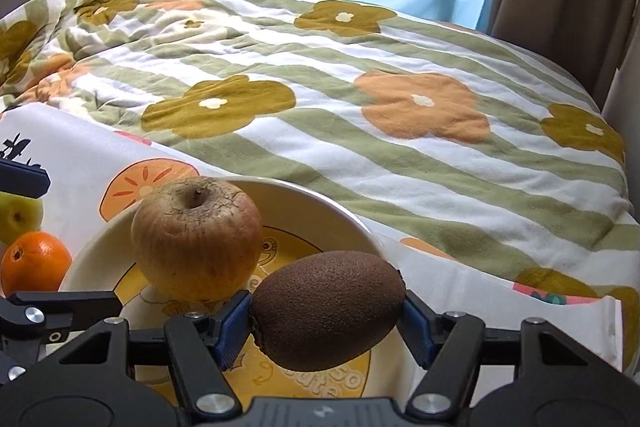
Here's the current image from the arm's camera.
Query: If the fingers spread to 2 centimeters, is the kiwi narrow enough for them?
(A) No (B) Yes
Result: (A)
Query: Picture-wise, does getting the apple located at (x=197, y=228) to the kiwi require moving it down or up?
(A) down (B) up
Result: (A)
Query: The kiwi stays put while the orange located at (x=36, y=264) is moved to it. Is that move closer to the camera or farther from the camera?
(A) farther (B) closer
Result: (B)
